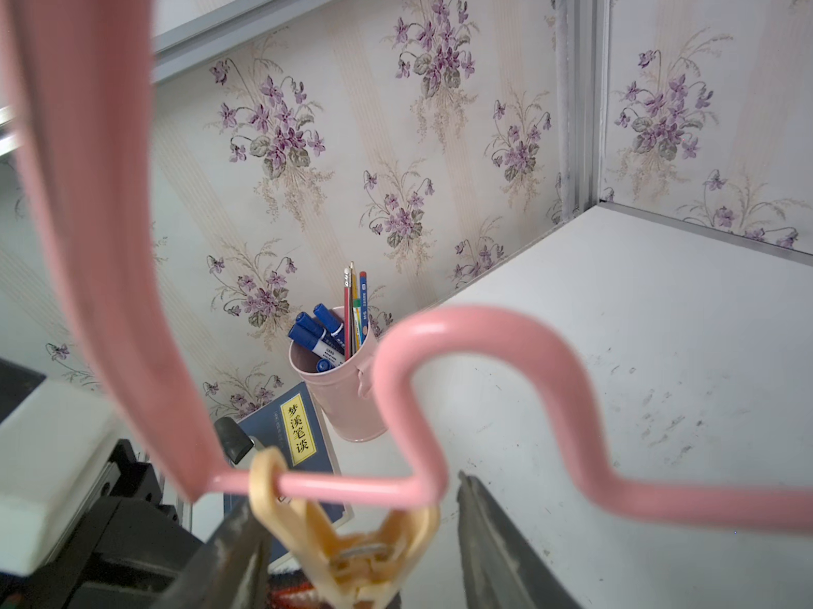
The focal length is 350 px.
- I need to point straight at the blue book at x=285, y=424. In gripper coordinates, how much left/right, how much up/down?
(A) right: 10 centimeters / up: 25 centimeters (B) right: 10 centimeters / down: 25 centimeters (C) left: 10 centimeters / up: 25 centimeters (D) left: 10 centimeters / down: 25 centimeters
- D
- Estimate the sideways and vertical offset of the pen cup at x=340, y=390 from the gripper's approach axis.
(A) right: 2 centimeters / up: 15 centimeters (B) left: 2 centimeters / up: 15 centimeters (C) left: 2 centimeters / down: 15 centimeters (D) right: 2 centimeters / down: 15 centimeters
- C
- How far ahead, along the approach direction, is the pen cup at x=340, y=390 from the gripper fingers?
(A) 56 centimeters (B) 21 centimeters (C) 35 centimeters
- B
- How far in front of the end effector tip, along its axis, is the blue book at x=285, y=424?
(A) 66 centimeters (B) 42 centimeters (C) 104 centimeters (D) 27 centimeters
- D
